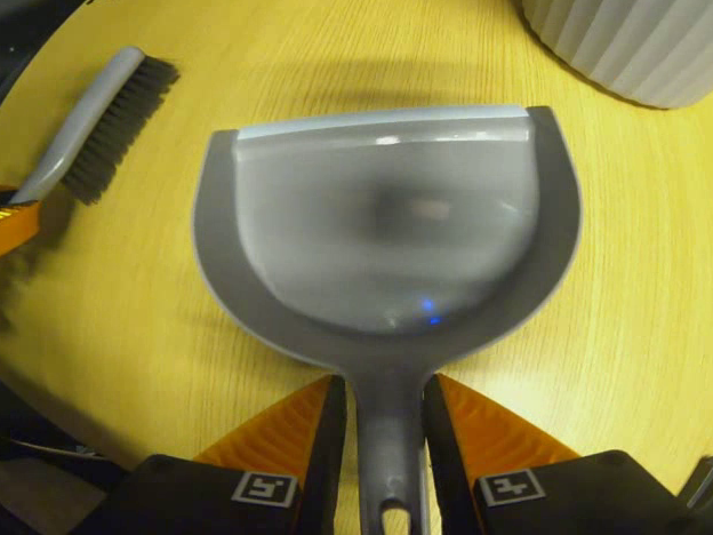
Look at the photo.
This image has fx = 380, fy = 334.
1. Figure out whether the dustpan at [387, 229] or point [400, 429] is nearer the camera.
point [400, 429]
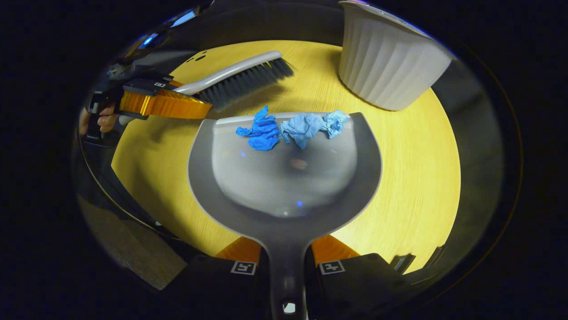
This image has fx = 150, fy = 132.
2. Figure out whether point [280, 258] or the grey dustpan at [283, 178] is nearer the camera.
point [280, 258]
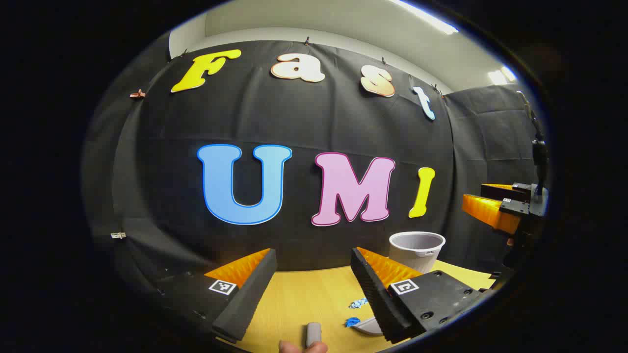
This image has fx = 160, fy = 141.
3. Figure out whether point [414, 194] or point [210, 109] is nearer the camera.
point [210, 109]
